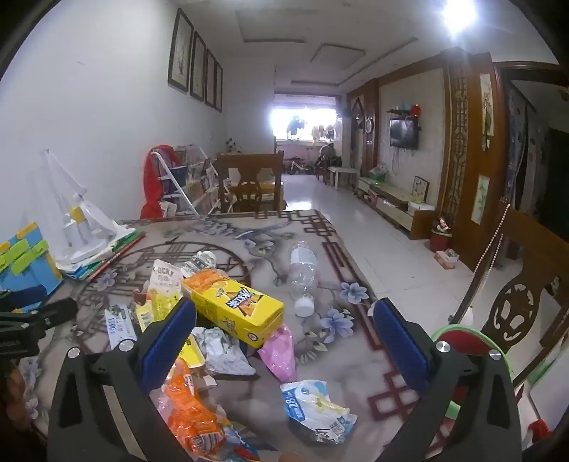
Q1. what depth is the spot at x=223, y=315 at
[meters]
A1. 0.231

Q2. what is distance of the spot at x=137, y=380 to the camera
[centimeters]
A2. 4.8

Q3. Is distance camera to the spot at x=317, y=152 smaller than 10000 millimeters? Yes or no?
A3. Yes

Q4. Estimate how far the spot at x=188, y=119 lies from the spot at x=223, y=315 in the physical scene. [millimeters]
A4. 1970

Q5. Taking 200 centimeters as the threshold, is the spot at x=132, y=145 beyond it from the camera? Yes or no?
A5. No

